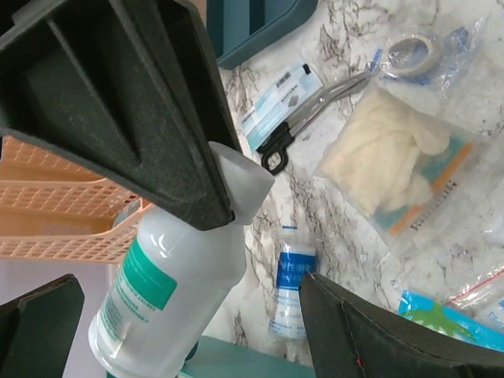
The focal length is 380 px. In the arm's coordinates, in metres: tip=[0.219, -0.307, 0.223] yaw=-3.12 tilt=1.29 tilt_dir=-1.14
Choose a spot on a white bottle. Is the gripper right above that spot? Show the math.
White bottle: at (180, 271)
Where the gripper would land: (190, 282)
Offset right in the image: about 0.013 m, ignoring height (the point only appears left of the landing spot because of the viewpoint)
Offset up in the image: about 0.002 m
Image right, in the arm's axes = (cos(yaw), sin(yaw)) = (cos(-3.12), sin(-3.12)) = (-1.000, -0.022)
Image up, in the arm's axes = (-sin(yaw), cos(yaw)) = (0.022, -1.000)
Move = offset right * image right + offset up * image up = 0.013 * (-1.000, -0.022) + 0.002 * (0.022, -1.000) = (-0.013, -0.002) m
New position = tip + move = (0.219, -0.307) + (-0.013, -0.002) = (0.206, -0.309) m
Length of the move = sqrt((-0.013)^2 + (-0.002)^2) = 0.013 m
Lined up (within 0.02 m)? 0.013 < 0.02, so yes
